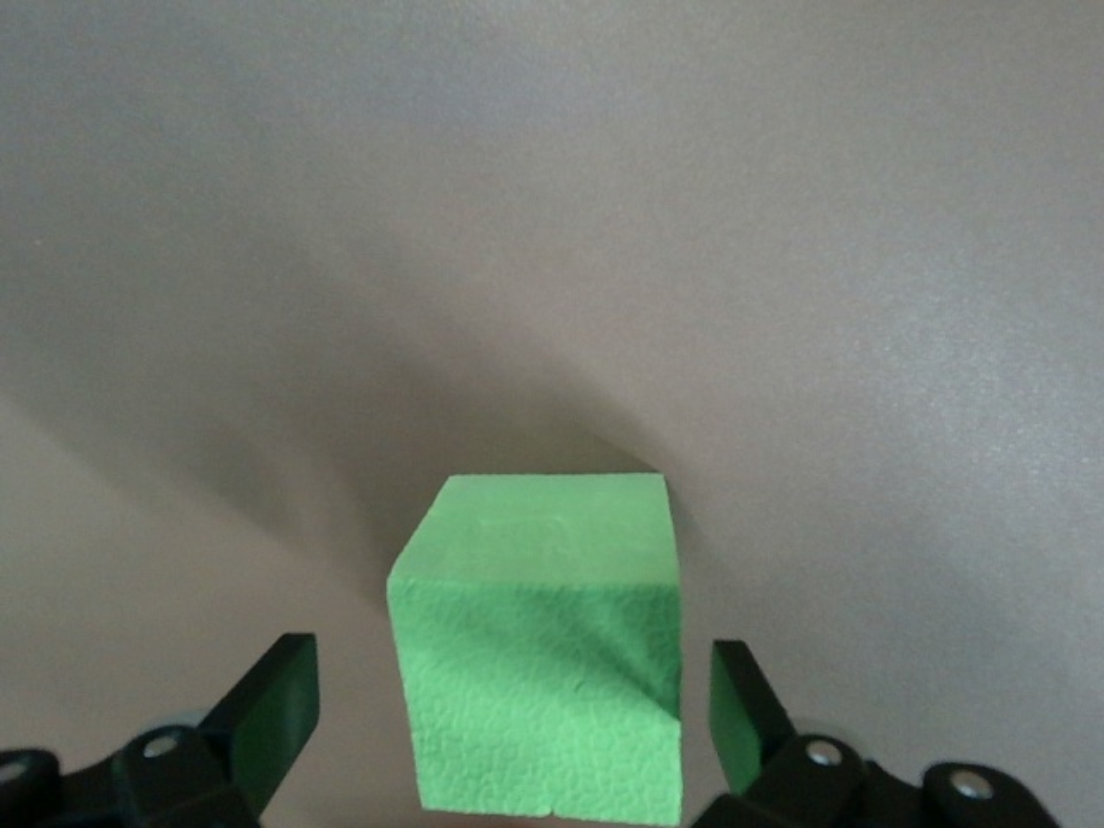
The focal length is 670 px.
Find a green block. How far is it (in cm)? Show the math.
Pixel: (535, 582)
Endpoints: (397, 649), (678, 649)
Apparent size = 678 - 397 = 281 px
Physical size ~ 5.6 cm
Depth = focal length * physical size / apparent size = 670 * 5.6 / 281 = 13.4 cm
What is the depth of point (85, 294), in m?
0.186
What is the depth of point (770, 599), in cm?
19.0
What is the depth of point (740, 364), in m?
0.172
